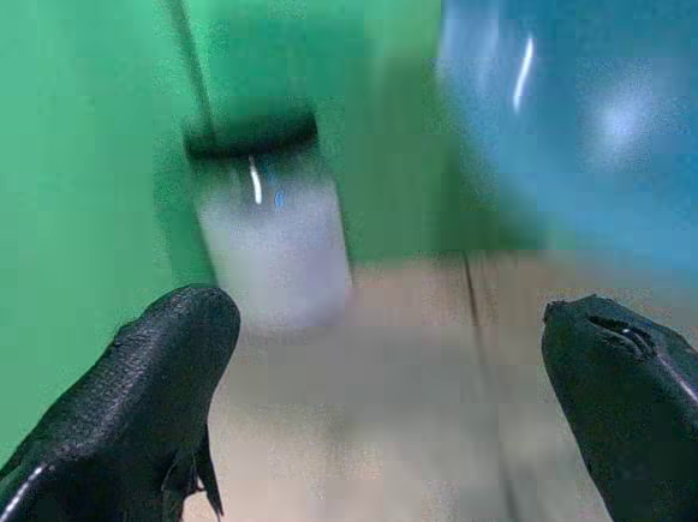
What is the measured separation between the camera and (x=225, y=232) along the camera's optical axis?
1.140 ft

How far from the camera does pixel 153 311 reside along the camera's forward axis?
83mm

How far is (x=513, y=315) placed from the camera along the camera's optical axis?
13.81 inches

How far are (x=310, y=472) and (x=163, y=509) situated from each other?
7.99 inches

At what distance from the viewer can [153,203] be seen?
0.352 m

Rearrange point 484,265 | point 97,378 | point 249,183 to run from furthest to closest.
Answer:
point 484,265 → point 249,183 → point 97,378

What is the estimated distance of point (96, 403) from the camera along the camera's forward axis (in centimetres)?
6.2

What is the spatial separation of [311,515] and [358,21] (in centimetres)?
32.8

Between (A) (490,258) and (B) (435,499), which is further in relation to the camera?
(A) (490,258)

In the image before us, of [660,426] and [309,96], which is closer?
[660,426]

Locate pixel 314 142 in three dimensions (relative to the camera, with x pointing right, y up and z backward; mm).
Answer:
(-25, 84, -352)

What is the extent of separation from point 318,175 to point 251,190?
0.177 feet

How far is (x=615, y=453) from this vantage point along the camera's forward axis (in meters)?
0.077

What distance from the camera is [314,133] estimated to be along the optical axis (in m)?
0.351

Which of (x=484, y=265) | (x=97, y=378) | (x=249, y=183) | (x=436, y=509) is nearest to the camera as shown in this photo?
(x=97, y=378)

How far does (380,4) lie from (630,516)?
0.363m

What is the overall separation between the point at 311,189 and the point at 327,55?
0.109 meters

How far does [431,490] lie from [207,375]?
189 millimetres

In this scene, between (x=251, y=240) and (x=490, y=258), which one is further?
(x=490, y=258)

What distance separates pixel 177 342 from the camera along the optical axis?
76 mm

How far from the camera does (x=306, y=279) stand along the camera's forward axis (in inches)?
14.46

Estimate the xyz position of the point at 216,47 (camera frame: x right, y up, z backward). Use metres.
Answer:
(-0.105, 0.169, -0.391)

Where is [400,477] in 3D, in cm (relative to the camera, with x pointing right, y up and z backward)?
(2.6, -10.9, -24.6)
